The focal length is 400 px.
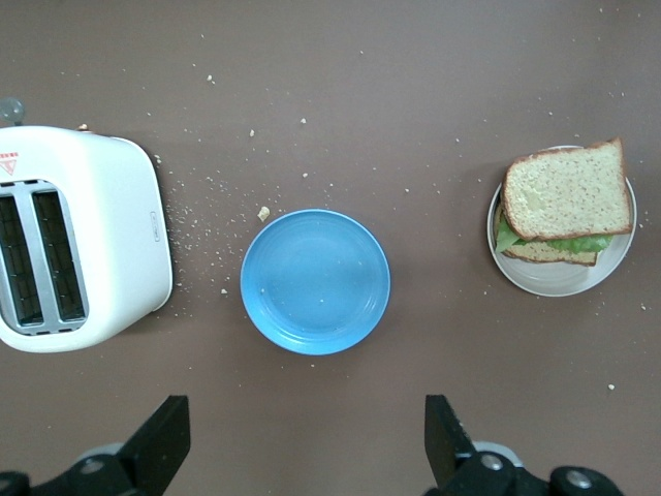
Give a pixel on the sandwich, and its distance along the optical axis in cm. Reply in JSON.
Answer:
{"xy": [567, 192], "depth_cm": 47.7}

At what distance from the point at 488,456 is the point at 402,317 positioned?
46.3 cm

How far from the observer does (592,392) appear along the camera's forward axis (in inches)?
23.01

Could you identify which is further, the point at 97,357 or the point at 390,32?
the point at 97,357

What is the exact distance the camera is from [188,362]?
56.8cm

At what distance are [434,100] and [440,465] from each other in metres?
0.482

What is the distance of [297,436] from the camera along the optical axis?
590 mm

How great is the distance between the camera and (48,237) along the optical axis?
384 mm

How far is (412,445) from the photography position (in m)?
0.595

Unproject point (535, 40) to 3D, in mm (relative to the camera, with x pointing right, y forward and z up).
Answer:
(258, 507, 270)

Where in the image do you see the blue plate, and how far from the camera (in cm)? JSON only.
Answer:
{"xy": [314, 281], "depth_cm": 54.7}

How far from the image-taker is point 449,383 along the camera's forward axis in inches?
22.83

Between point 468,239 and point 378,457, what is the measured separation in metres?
0.349

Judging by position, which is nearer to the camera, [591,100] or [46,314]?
[46,314]

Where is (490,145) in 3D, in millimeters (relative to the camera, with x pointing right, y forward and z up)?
(207, 528, 142)

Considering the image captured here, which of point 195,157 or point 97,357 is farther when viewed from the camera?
point 97,357

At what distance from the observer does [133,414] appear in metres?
0.580

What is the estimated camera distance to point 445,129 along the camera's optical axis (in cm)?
52.3

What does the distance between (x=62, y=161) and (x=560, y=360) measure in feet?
2.169
